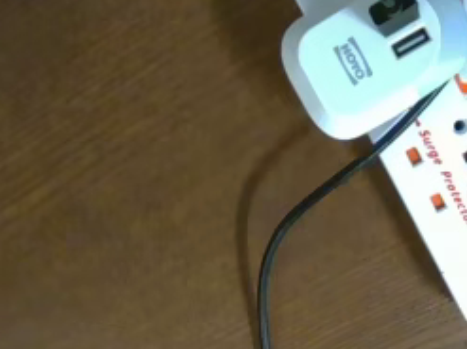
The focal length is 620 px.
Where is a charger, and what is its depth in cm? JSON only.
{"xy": [369, 59], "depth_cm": 22.6}
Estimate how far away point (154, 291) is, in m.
0.312
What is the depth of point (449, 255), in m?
0.268
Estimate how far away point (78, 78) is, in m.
0.297
